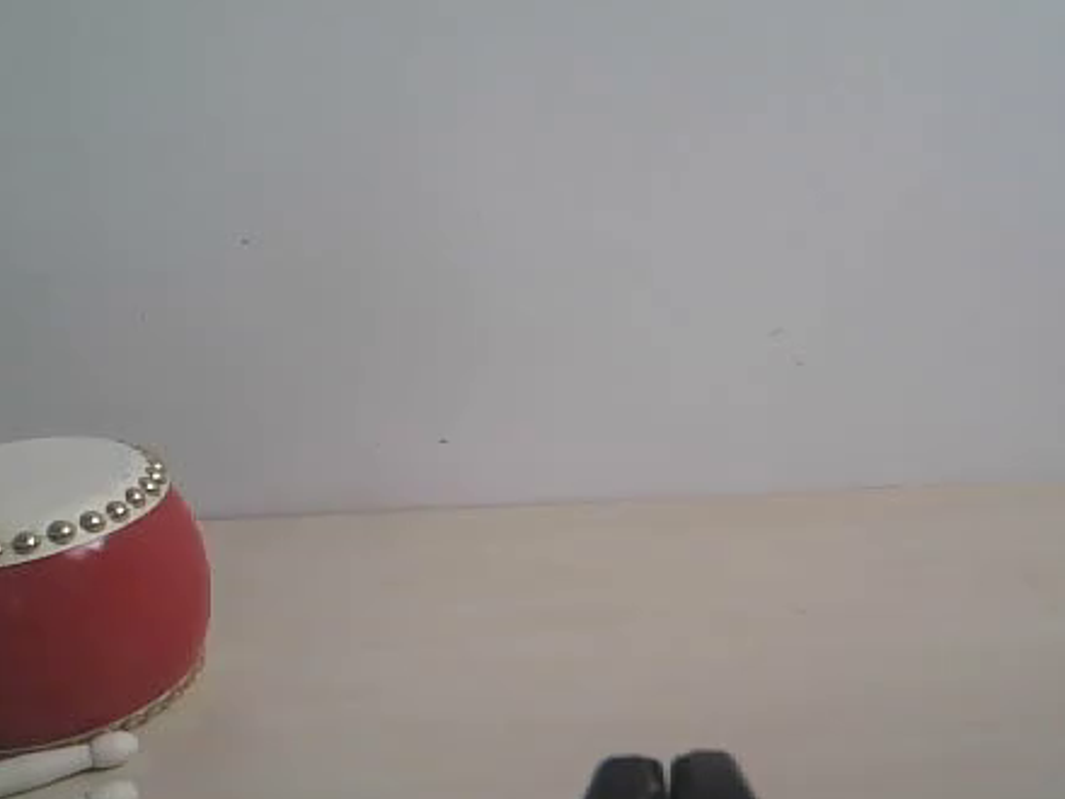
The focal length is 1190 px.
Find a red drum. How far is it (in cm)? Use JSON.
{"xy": [39, 565], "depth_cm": 47.9}
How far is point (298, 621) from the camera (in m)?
0.60
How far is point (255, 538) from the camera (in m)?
0.69
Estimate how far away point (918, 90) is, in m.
0.60
